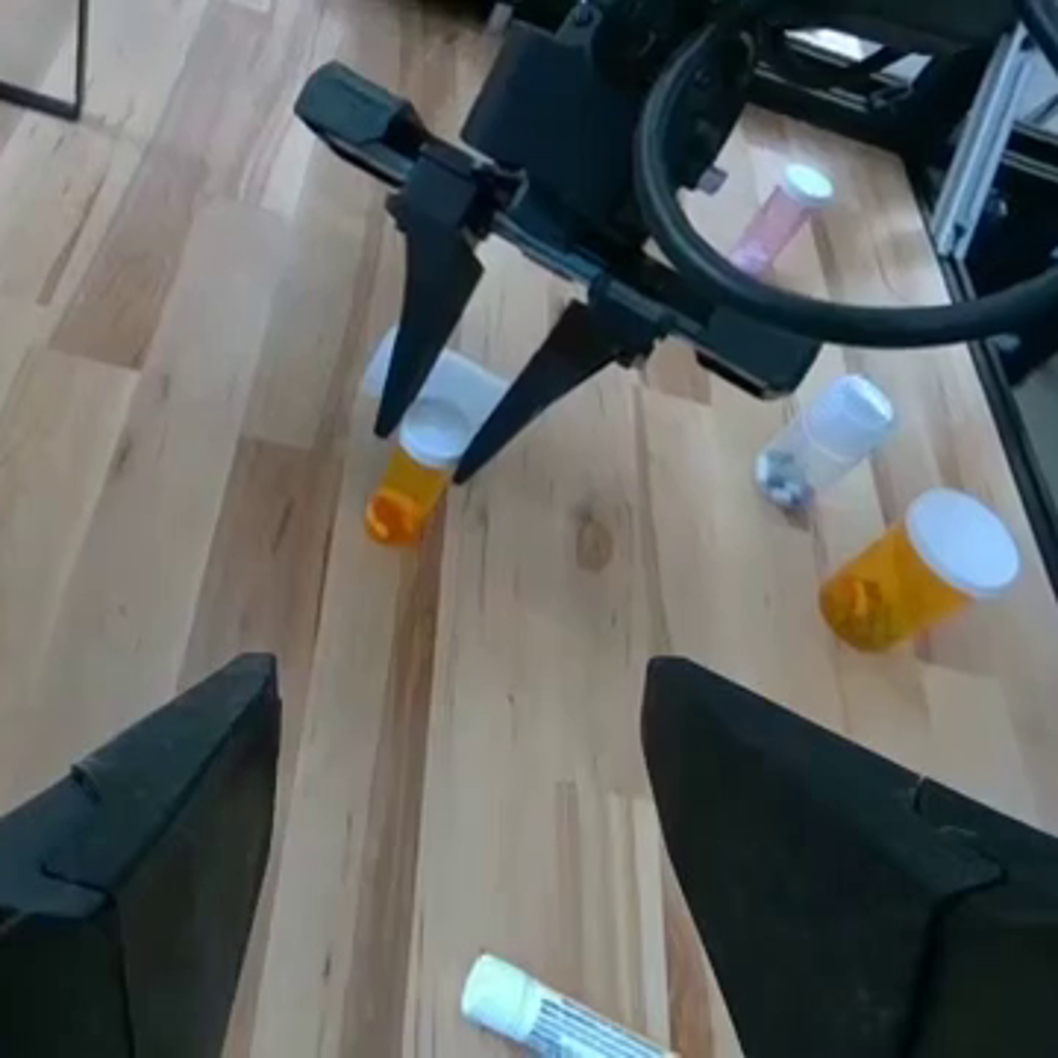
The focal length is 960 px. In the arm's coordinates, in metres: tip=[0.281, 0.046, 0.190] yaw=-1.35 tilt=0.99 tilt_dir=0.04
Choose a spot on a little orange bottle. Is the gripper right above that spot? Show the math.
Little orange bottle: at (409, 492)
Where the gripper would land: (241, 1003)
Error right in the picture ≈ 0.042 m
Error up in the picture ≈ 0.167 m
Picture right, in the arm's axes = (cos(yaw), sin(yaw)) = (cos(-1.35), sin(-1.35)) = (0.219, -0.976)
Picture up, in the arm's axes = (-sin(yaw), cos(yaw)) = (0.976, 0.219)
Move = error right × picture right + error up × picture up = 0.042 × (0.219, -0.976) + 0.167 × (0.976, 0.219) = (0.172, -0.004) m
New position = tip + move = (0.281, 0.046) + (0.172, -0.004) = (0.453, 0.042) m
Distance to move = √(0.172² + (-0.004)²) = 0.172 m
Lined up (within 0.02 m)? 0.172 ≥ 0.02, so no
